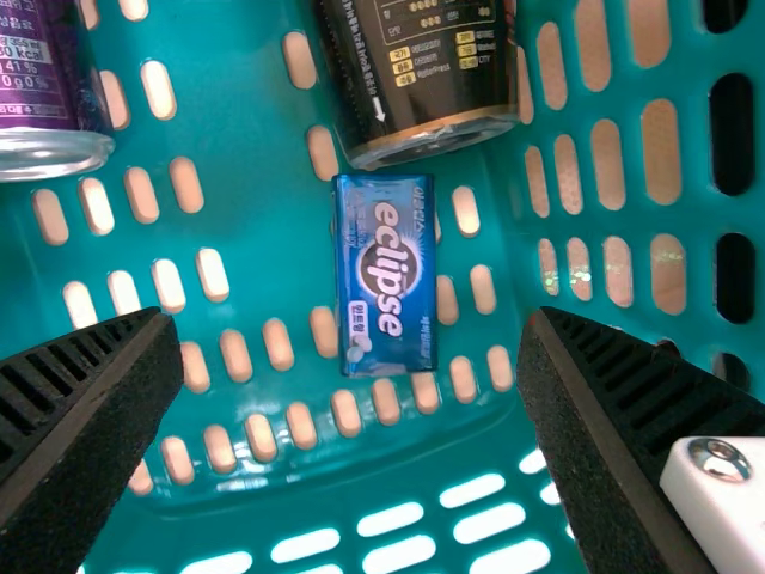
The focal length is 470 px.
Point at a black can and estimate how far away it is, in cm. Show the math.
Pixel: (424, 65)
Edge pixels: (338, 85), (515, 79)
Apparent span = √((515 − 338)² + (85 − 79)²) = 177 px
Physical span ≈ 5.4 cm
Distance = focal length × physical span / apparent span = 470 × 5.4 / 177 = 14.3 cm
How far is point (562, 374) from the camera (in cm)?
8.9
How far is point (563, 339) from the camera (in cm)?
10.0
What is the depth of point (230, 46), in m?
0.183
